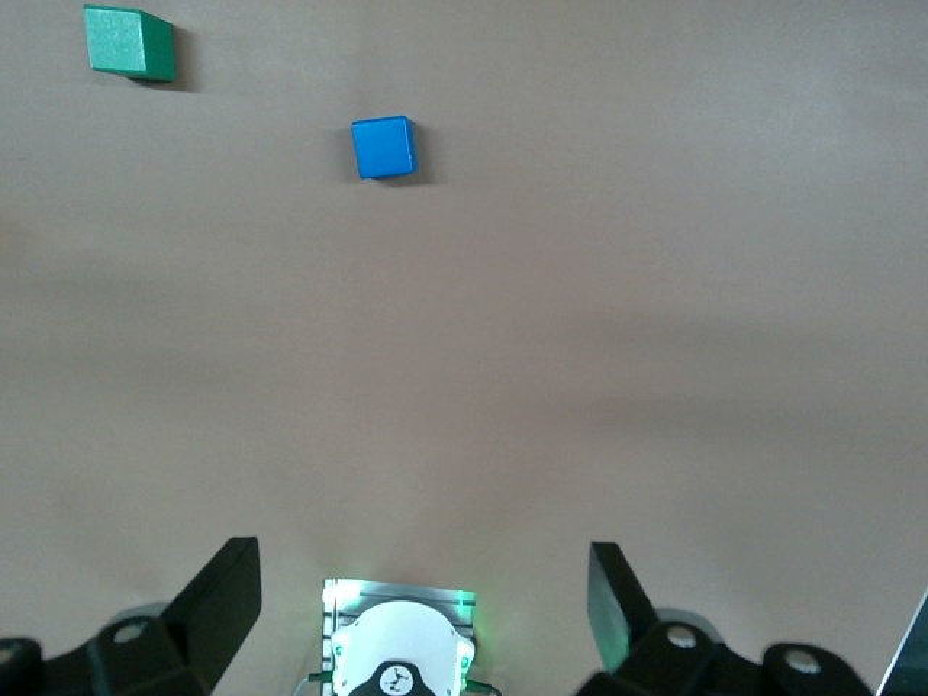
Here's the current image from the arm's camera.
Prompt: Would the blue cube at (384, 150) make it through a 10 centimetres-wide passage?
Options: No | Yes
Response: Yes

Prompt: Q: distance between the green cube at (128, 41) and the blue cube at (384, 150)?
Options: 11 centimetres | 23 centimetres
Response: 23 centimetres

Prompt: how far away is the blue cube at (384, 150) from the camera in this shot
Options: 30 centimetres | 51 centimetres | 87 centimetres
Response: 51 centimetres

